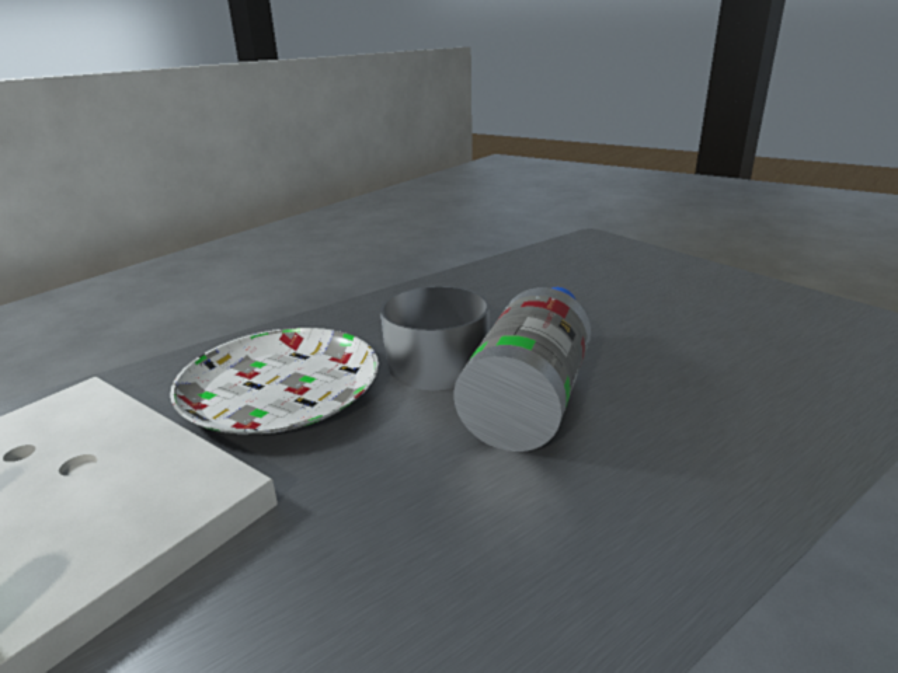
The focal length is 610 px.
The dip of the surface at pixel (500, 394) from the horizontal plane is 90 degrees.
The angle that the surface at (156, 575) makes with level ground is 90 degrees.
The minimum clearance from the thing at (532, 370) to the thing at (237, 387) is 7.2 cm.
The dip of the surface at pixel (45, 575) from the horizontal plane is 0 degrees.
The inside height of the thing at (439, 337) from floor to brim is 4.5 cm.
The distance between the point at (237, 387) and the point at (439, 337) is 15.7 cm.
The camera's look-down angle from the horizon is 27 degrees.
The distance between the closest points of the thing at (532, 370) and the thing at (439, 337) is 0.6 cm.
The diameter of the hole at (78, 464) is 2.0 cm.
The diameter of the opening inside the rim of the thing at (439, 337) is 7.7 cm.
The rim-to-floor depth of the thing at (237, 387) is 1.3 cm.
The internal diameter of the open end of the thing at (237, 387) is 14.2 cm.
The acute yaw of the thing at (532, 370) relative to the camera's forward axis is 21 degrees.
